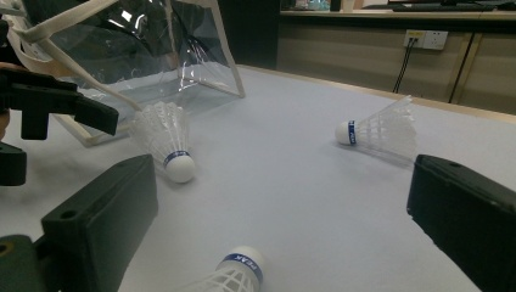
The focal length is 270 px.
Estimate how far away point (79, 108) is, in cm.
23.5
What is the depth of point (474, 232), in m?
0.068
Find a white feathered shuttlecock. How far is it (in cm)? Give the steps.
Pixel: (383, 133)
Endpoints: (336, 128), (413, 128)
Size in the image = 413 - 336 = 77 px
Real size ≈ 7.6 cm
Distance = focal length · real size / size in the image = 270 · 7.6 / 77 = 26.6 cm
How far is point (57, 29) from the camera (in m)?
0.222
